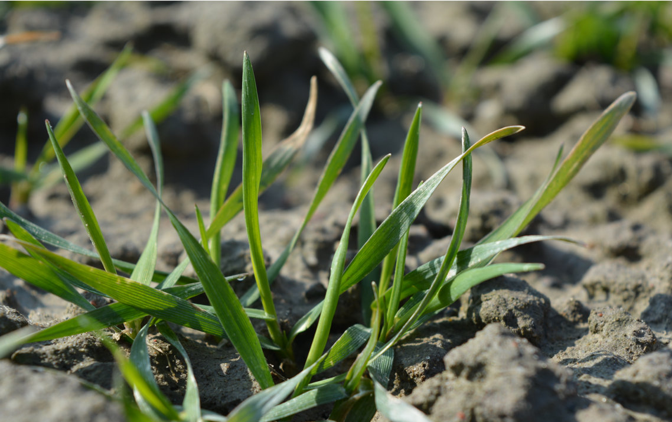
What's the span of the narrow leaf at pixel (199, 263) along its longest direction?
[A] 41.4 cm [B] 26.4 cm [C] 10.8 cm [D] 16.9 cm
C
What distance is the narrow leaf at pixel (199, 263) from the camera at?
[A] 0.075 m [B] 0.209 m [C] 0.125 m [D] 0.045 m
B
